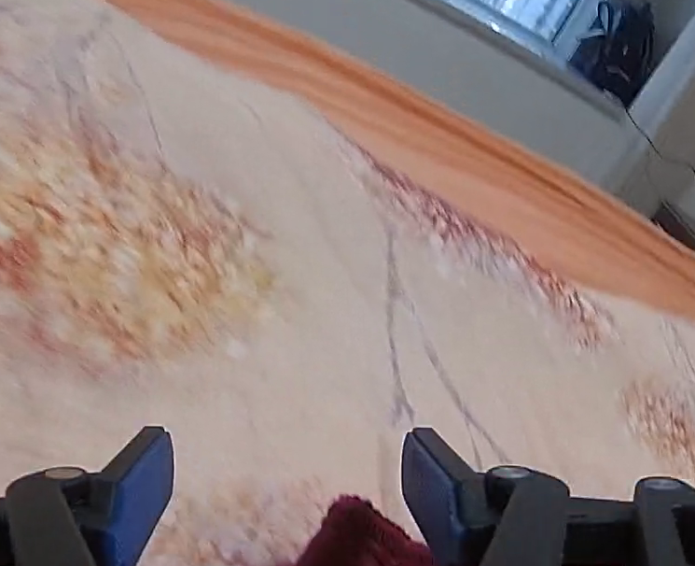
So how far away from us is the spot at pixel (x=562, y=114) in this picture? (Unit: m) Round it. ~2.66 metres
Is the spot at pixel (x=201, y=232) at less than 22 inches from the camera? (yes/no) yes
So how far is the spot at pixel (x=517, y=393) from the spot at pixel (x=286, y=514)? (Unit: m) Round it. ~0.17 metres
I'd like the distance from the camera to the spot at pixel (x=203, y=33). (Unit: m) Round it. ~0.95 metres
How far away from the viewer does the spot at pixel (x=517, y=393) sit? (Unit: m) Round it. ~0.35 metres
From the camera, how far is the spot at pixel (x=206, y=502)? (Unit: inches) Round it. ~8 inches
